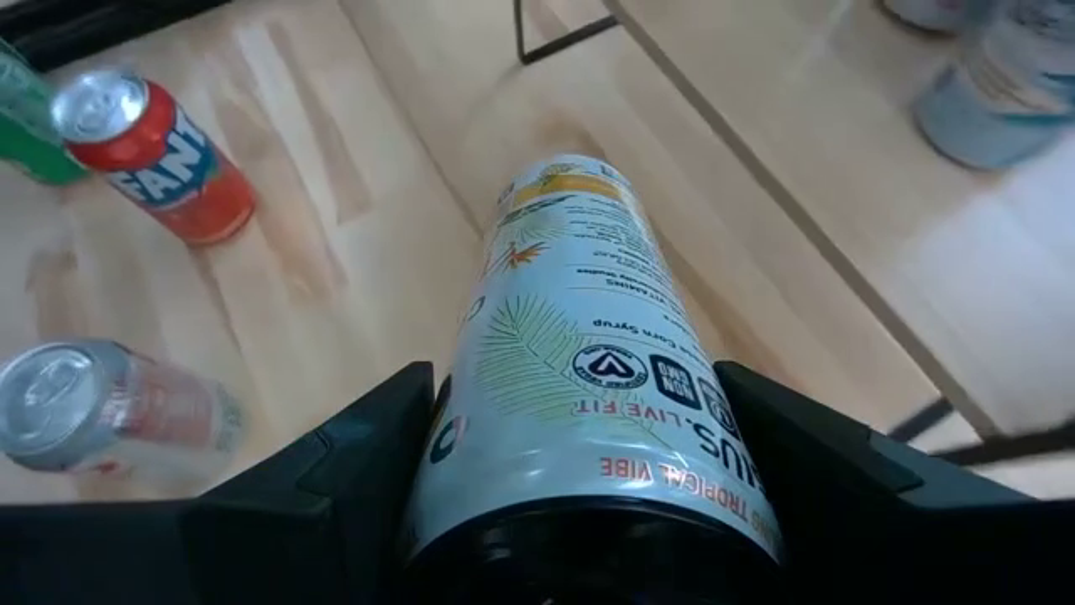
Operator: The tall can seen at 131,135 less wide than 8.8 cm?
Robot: yes
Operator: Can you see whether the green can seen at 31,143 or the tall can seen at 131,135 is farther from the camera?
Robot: the green can
